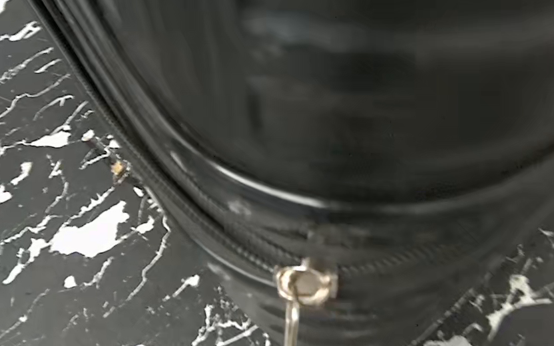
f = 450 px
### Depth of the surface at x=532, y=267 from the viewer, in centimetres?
About 21.2 centimetres.

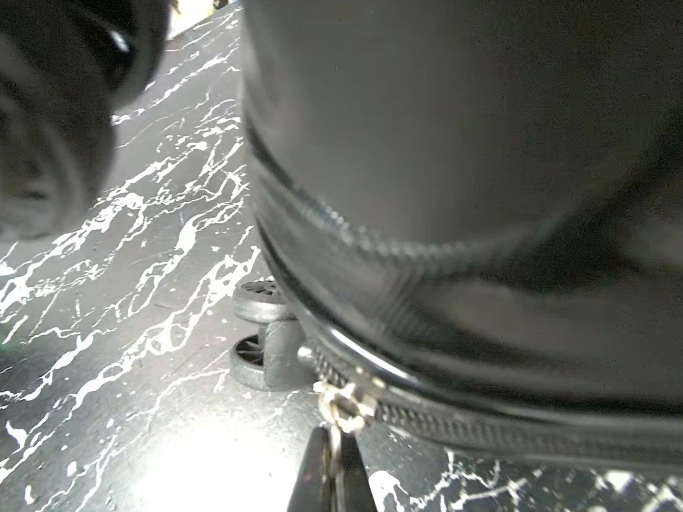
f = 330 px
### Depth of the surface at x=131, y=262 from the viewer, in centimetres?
About 25.7 centimetres.

